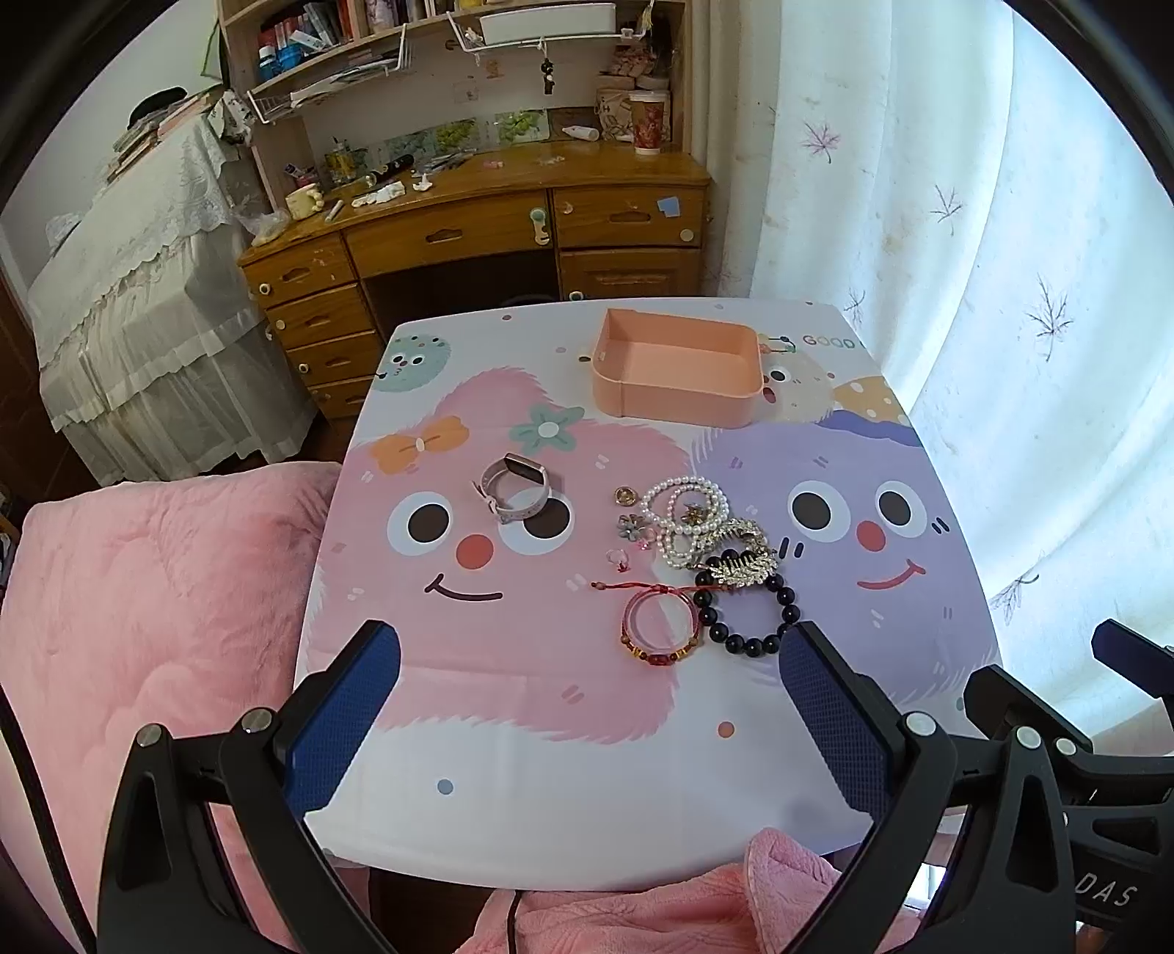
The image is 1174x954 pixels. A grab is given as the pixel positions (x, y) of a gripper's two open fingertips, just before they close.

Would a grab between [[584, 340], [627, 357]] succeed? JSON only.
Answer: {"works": true}

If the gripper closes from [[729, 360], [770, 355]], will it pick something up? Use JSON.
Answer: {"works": true}

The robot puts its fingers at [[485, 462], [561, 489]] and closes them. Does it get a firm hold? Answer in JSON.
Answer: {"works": false, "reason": "blocked"}

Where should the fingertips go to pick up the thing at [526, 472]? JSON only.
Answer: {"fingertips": [[516, 448], [516, 494]]}

